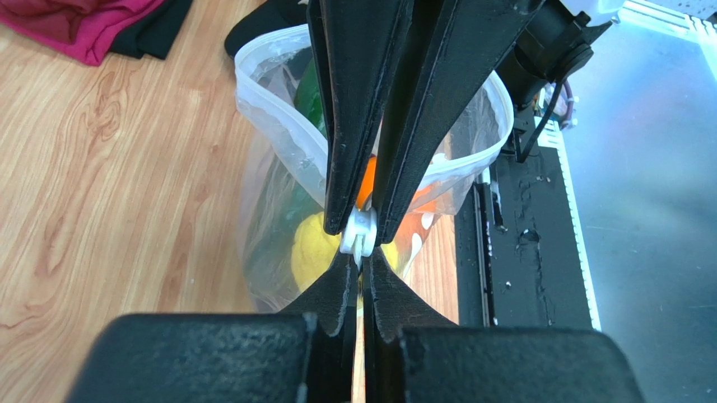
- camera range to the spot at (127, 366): 1.2 in
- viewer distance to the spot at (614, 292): 16.4 in
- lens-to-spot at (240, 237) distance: 13.2 in
